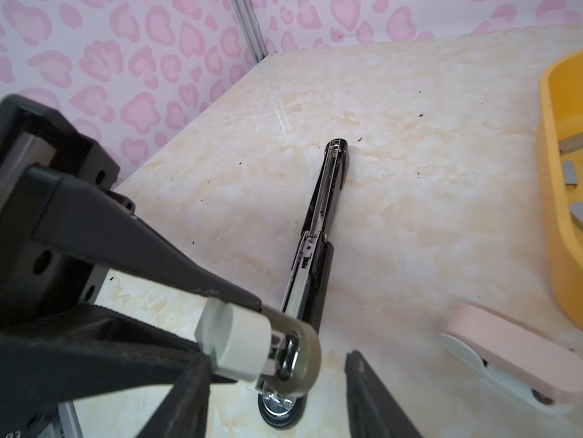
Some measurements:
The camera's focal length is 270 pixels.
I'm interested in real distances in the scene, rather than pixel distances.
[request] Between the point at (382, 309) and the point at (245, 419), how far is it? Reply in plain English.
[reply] Roughly 13.6 cm.
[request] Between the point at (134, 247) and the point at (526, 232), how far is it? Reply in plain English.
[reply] Roughly 28.4 cm.
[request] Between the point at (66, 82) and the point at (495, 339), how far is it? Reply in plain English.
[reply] Roughly 72.5 cm.
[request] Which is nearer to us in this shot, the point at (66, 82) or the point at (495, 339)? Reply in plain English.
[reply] The point at (495, 339) sits closer.
